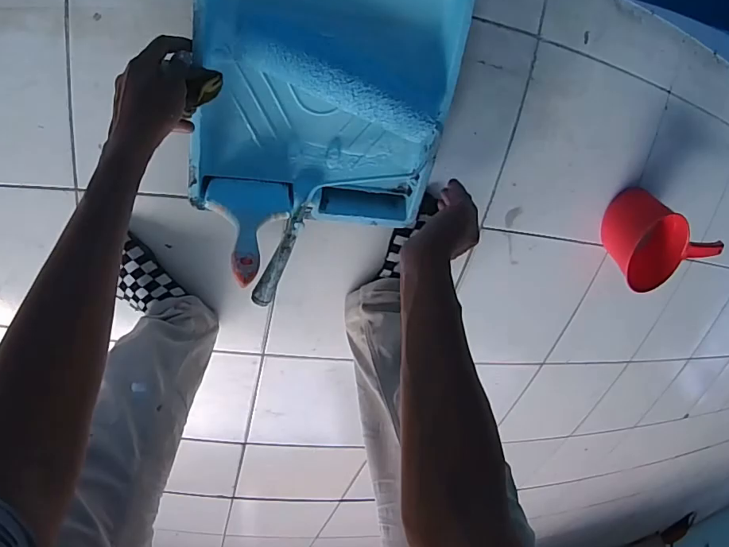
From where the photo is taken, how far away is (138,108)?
36.8 cm

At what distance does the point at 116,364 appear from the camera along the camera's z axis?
0.540m

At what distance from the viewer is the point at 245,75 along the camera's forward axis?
516mm

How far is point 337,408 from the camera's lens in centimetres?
95.7

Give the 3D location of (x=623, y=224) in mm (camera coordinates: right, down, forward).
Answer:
(489, -81, 812)

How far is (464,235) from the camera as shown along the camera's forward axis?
54.3 cm

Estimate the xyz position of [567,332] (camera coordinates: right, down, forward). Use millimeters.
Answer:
(438, 122, 972)

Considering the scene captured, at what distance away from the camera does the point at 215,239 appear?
0.721 m

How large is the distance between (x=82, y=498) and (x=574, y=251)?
0.824 meters

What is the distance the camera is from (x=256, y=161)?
0.576 metres

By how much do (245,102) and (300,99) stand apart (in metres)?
0.064

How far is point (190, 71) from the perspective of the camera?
43.4 centimetres

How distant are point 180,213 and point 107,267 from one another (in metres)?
0.377

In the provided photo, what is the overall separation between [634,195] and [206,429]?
0.986 meters

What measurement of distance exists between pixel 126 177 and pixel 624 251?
0.849 meters

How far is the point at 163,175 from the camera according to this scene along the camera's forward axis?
0.630m

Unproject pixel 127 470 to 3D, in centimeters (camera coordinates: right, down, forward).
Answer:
(-23.6, 21.4, 44.1)

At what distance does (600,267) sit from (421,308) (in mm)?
553
